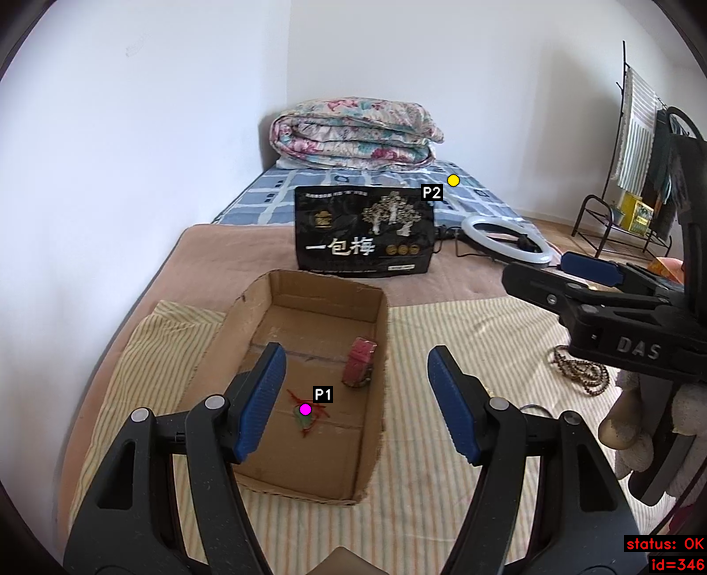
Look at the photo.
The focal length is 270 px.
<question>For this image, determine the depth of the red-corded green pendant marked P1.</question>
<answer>Approx. 262 millimeters.</answer>
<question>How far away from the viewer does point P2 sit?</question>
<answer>Approx. 1151 millimeters.</answer>
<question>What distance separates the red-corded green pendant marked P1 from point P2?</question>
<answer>Approx. 1186 millimeters.</answer>
